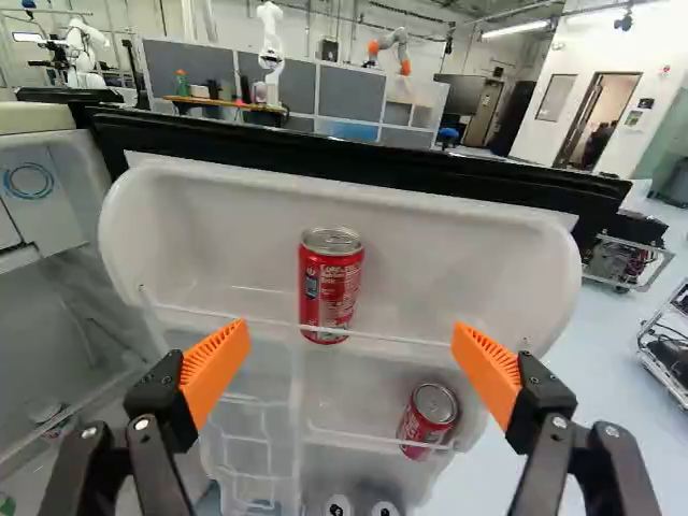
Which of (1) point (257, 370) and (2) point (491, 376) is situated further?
(1) point (257, 370)

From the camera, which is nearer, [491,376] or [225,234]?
[491,376]

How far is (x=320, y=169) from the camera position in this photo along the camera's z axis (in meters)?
0.220

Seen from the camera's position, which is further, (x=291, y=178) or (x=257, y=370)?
(x=257, y=370)

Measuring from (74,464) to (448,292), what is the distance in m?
0.284

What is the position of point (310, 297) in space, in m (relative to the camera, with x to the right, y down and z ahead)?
(-0.037, 0.024, 0.219)

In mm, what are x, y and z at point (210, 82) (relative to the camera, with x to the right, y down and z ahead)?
(-1367, -1782, 2419)

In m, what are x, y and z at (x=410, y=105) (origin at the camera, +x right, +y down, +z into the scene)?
(0.704, -2.045, 3.205)

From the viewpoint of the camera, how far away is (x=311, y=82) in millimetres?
2769

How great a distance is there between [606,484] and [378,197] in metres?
0.204

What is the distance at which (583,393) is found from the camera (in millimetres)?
1077

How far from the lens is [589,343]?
1328mm

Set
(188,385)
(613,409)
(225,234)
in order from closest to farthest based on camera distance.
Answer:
(188,385)
(225,234)
(613,409)

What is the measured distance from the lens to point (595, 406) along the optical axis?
1035 mm

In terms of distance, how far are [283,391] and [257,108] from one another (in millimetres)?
2823

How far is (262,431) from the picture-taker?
34.7 centimetres

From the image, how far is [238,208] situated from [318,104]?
3229mm

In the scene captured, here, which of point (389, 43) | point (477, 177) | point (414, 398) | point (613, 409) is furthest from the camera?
point (389, 43)

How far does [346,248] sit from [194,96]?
317.3 cm

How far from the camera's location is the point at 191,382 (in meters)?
0.118

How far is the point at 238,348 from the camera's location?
160 millimetres

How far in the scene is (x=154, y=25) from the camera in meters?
4.315

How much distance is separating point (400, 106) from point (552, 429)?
12.291ft
